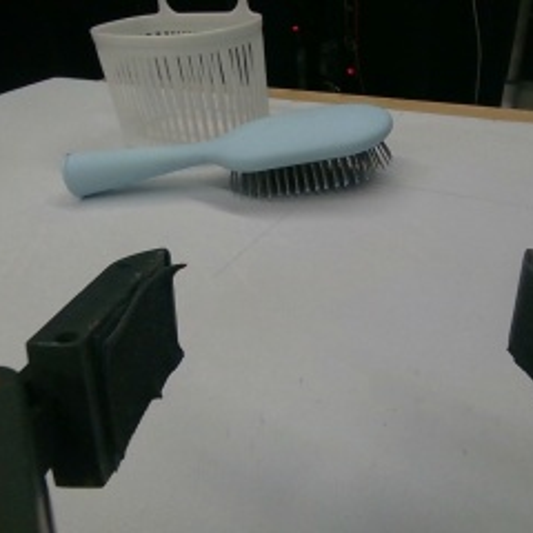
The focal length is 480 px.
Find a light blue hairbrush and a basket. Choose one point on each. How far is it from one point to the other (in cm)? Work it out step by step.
Light blue hairbrush: at (312, 149), depth ≈ 29.4 cm
Basket: at (180, 58), depth ≈ 32.6 cm
Gap across the image ≈ 11.2 cm
Depth gap = 32.6 − 29.4 = 3.2 cm
Straight-line distance = √(gap across the image² + depth gap²) = √(11.2² + 3.2²) = 11.6 cm
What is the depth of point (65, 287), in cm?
25.2
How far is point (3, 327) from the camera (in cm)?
22.9
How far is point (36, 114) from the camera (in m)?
0.52
